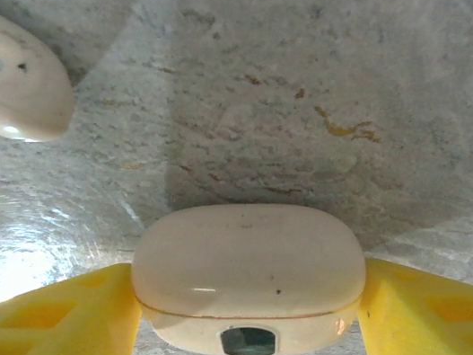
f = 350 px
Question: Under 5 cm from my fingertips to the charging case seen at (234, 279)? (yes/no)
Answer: Yes.

